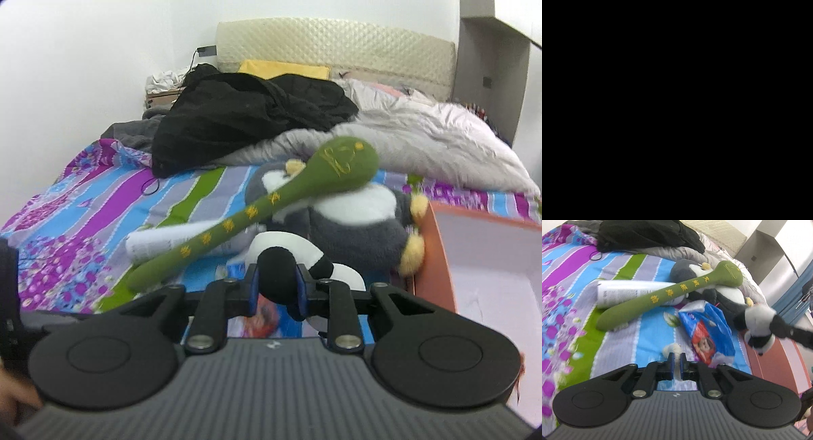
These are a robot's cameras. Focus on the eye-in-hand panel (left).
From the camera's viewpoint, is the grey quilt seen at (423, 142) closer in than the orange box seen at (481, 258)?

no

Between the orange box seen at (481, 258) and the mallet seen at (271, 207), how far is it?

15.0 inches

Is the mallet seen at (271, 207) farther from the camera than the spot at pixel (248, 113)?

no

By how much does the camera's distance to the spot at pixel (305, 55) exceed its distance to the spot at pixel (390, 145)?

39.0 inches

What's the depth to the spot at pixel (322, 209)?

14.3 inches

